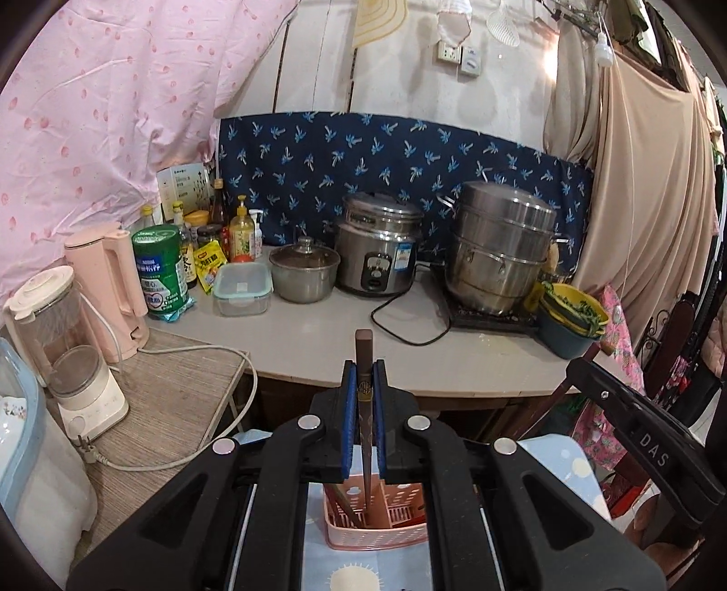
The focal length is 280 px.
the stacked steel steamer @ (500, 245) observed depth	23.4 inches
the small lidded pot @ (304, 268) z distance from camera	26.0 inches
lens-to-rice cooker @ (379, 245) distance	27.3 inches
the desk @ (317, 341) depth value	23.2 inches
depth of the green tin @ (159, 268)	19.1 inches
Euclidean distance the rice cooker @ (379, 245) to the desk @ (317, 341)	11.1 inches
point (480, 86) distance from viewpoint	30.8 inches
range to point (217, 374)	16.6 inches
